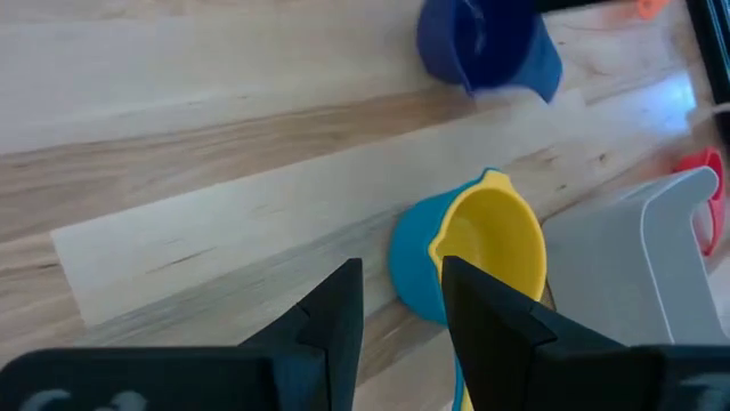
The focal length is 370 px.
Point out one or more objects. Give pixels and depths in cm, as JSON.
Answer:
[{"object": "yellow cup", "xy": [494, 239], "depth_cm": 24.3}, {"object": "teal cup", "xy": [413, 268], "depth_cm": 20.4}]

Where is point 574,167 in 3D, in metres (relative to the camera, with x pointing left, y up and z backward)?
(-0.189, 0.038, -0.337)

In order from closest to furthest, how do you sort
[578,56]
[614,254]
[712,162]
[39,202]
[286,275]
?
1. [39,202]
2. [286,275]
3. [614,254]
4. [578,56]
5. [712,162]

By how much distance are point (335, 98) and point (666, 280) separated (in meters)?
0.35

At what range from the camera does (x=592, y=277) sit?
26.4 cm

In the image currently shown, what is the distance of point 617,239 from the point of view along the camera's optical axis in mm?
245

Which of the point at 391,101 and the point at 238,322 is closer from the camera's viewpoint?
the point at 238,322

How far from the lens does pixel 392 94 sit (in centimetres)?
24.6

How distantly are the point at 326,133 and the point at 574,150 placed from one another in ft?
0.81

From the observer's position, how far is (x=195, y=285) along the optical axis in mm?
175

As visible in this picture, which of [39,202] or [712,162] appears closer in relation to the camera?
[39,202]

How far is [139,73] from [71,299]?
0.11 m

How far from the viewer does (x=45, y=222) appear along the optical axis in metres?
0.15

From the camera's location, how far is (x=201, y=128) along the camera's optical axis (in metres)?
0.18

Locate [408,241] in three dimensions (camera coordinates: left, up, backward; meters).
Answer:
(-0.023, -0.019, -0.211)

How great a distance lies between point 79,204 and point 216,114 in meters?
0.07

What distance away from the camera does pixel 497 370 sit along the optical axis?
0.07 m

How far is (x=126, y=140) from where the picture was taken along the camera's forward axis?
0.17 m
